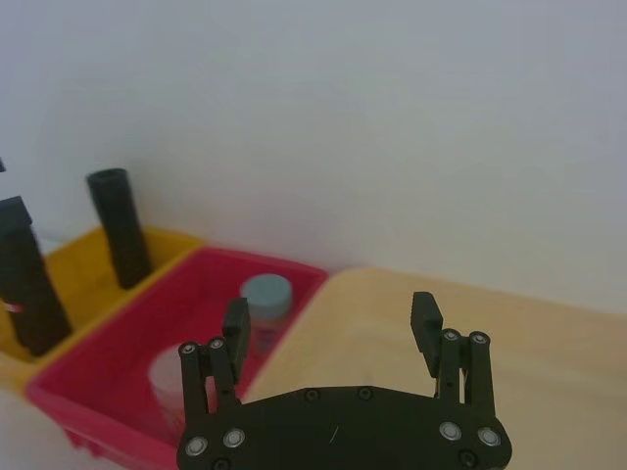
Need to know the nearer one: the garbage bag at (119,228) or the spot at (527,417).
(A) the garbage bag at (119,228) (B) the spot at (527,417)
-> (B) the spot at (527,417)
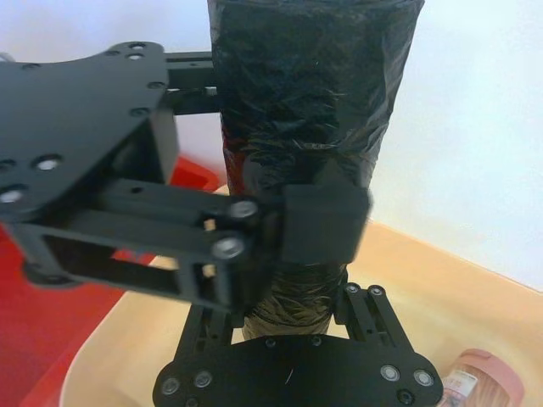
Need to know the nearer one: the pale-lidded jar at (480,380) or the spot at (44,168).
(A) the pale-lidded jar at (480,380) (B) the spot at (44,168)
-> (B) the spot at (44,168)
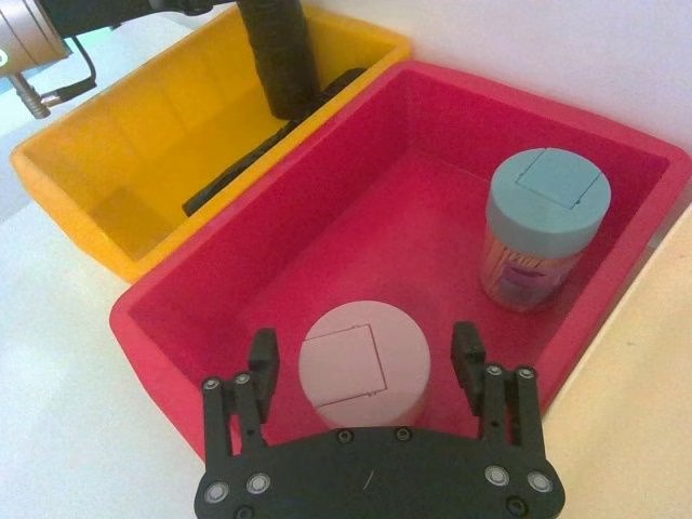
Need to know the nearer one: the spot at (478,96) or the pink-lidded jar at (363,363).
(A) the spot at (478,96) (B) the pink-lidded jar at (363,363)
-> (B) the pink-lidded jar at (363,363)
